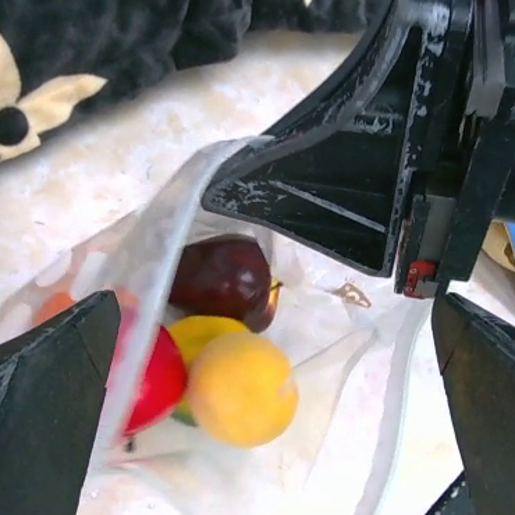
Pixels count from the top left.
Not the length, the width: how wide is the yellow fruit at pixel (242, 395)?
Somewhere near 2.4 inches.
